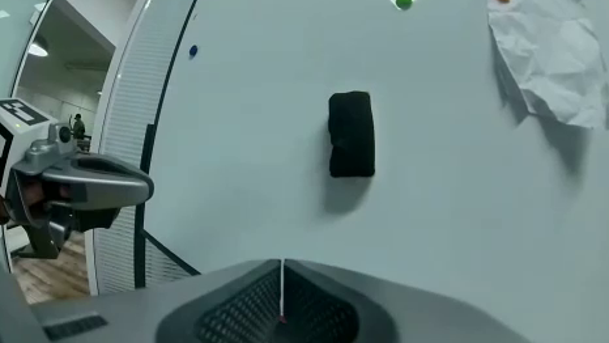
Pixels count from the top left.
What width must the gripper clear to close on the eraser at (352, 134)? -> That'd be about 5.4 cm.
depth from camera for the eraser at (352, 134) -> Somewhere near 22.5 cm.
